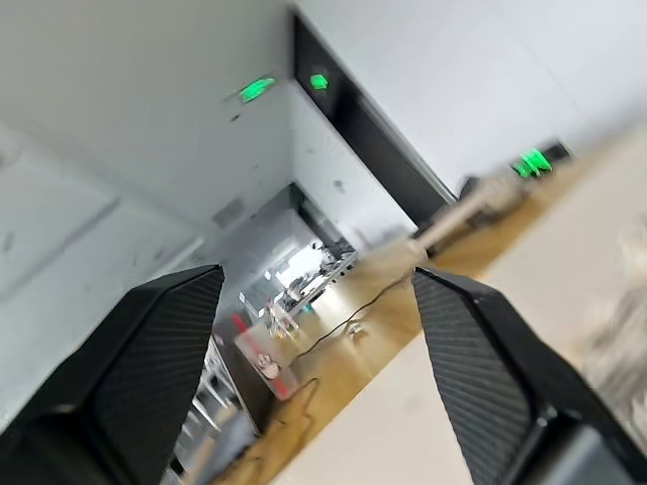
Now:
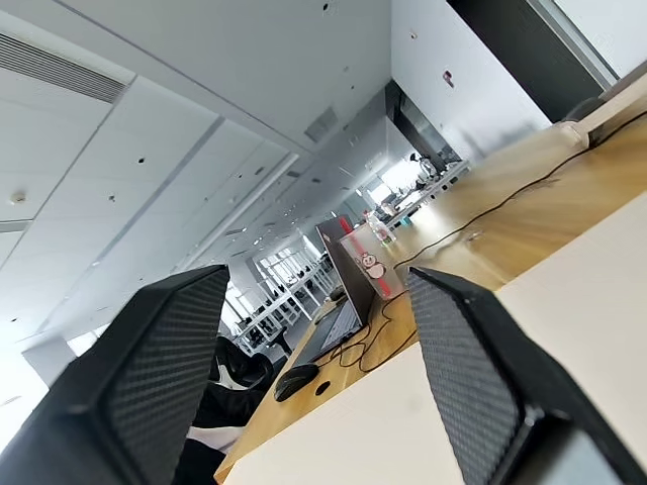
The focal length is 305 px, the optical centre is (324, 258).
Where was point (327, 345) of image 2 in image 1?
[220, 463]
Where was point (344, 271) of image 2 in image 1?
[237, 375]
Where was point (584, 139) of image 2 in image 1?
[423, 253]
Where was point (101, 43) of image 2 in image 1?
out of view
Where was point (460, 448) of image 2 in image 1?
on the gripper
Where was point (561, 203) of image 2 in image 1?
[411, 306]
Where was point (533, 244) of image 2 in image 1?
[392, 342]
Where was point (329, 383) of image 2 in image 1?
out of view
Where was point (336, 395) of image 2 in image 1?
out of view
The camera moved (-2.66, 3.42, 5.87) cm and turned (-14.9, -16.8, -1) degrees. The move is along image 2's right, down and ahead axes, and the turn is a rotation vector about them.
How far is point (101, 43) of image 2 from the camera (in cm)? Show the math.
Match in image 1: out of view, so can't triangulate
Estimated depth ≈ 160.0 cm
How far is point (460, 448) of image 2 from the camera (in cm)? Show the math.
Match in image 1: it moves with the camera, so can't triangulate
Estimated depth ≈ 6.9 cm
